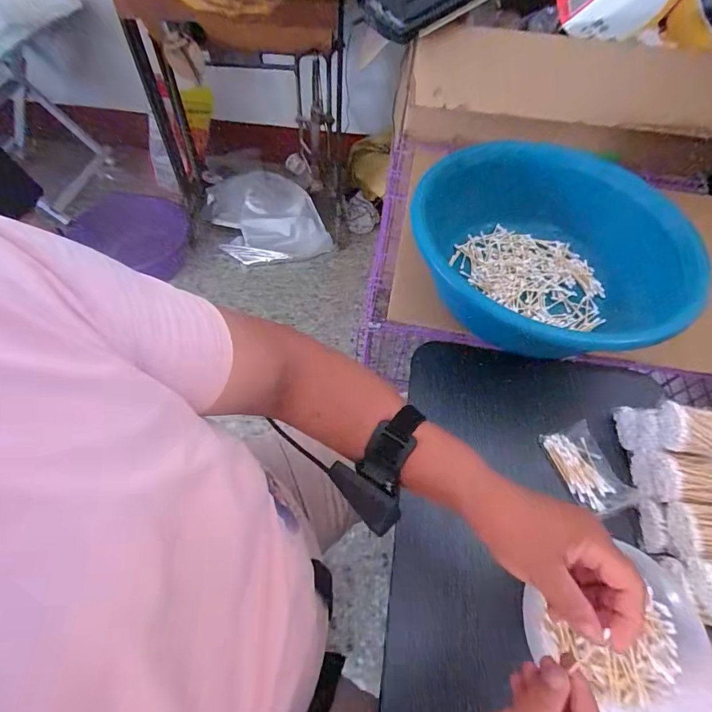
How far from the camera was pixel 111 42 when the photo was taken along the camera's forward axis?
3.695 ft

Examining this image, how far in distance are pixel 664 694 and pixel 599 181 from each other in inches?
25.23

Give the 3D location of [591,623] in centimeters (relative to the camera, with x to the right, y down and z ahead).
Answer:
(16.0, 18.2, 26.8)

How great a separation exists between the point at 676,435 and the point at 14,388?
595 mm

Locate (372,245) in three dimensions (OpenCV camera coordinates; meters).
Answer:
(0.057, -0.390, 1.388)

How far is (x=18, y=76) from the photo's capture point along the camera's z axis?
1320 mm

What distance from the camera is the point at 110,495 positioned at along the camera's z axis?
190 millimetres

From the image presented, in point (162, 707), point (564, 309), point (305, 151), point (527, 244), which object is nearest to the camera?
point (162, 707)

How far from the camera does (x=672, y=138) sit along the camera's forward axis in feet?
2.630

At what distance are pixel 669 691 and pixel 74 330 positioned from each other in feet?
1.860

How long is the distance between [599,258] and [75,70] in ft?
5.356

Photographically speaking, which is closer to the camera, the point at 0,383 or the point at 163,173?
the point at 0,383

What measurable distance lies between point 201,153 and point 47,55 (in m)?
0.495

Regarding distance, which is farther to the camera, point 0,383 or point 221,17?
point 221,17

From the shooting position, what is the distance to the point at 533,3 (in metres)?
0.746

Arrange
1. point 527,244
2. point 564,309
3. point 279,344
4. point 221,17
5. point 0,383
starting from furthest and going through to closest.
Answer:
1. point 221,17
2. point 527,244
3. point 564,309
4. point 279,344
5. point 0,383

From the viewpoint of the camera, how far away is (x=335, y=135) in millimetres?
1341

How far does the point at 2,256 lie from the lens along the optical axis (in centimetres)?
18.4

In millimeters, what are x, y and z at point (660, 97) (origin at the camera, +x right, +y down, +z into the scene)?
(639, -542, 828)

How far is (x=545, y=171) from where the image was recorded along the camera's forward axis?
627mm

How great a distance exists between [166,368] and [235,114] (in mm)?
1405

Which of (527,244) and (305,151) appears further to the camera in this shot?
(305,151)

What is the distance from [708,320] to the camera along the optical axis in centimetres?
81.7
